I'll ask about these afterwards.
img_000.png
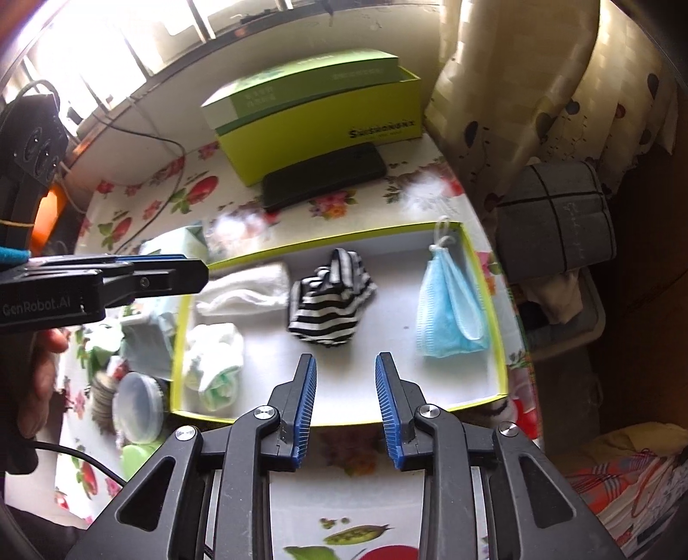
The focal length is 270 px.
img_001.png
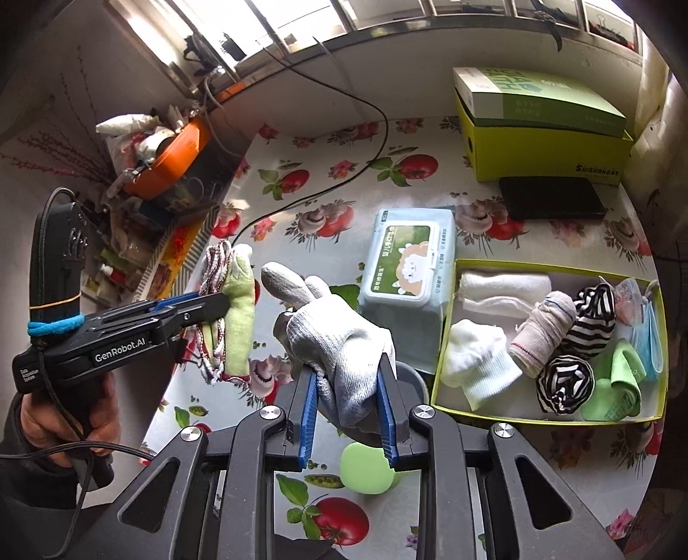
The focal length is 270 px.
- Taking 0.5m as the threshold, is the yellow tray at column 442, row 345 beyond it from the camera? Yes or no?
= No
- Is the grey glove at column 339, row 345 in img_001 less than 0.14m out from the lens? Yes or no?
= Yes
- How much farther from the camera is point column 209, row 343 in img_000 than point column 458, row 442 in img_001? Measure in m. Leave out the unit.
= 0.147
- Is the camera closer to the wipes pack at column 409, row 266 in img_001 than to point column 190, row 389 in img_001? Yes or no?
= Yes
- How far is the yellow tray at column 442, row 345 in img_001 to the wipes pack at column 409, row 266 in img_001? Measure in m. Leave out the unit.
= 0.079
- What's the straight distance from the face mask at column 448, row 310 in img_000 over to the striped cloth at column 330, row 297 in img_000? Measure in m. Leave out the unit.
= 0.091
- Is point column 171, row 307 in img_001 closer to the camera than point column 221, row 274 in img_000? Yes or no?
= Yes
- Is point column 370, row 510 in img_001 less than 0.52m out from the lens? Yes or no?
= Yes
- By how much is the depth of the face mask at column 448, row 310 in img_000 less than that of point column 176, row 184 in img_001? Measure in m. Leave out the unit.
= 0.332
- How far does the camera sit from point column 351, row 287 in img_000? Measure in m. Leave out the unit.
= 0.193
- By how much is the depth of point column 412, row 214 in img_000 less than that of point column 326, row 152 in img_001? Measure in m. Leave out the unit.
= 0.233
